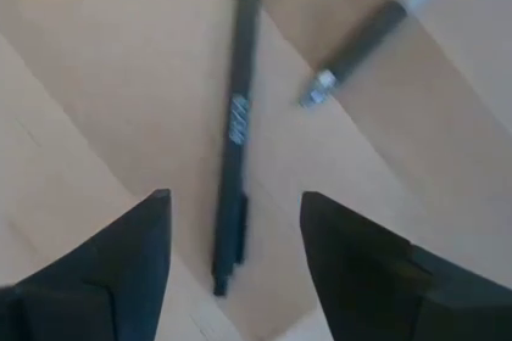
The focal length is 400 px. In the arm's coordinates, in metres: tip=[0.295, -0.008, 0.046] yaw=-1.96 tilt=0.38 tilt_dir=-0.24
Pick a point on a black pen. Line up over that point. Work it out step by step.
Black pen: pixel (233, 201)
Where the gripper would land: (232, 187)
Error right in the image ≈ 0.000 m
Error up in the image ≈ -0.006 m
Image right, in the arm's axes = (cos(yaw), sin(yaw)) = (cos(-1.96), sin(-1.96)) = (-0.379, -0.925)
Image up, in the arm's axes = (-sin(yaw), cos(yaw)) = (0.925, -0.379)
Move = error right * image right + error up * image up = 0.000 * (-0.379, -0.925) + (-0.006) * (0.925, -0.379) = (-0.006, 0.002) m
Goal = tip + move = (0.295, -0.008) + (-0.006, 0.002) = (0.289, -0.006) m
Distance to move = sqrt((-0.006)^2 + 0.002^2) = 0.006 m
Lined up to begin with (within 0.02 m)? 0.006 < 0.02, so yes
